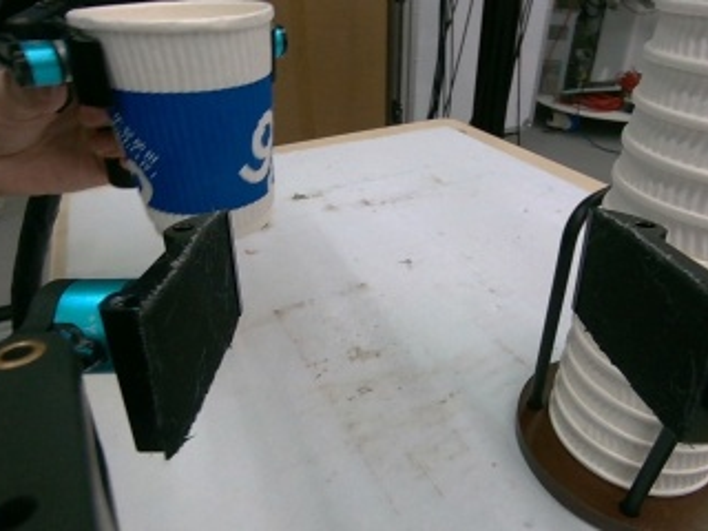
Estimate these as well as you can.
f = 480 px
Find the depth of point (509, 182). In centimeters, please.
Approximately 53.7 centimeters.
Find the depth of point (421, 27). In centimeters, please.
Approximately 183.1 centimeters.
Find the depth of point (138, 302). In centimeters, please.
Approximately 7.1 centimeters.
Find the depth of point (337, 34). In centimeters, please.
Approximately 178.8 centimeters.
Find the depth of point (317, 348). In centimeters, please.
Approximately 31.6 centimeters.
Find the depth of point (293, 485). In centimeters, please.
Approximately 23.3 centimeters.
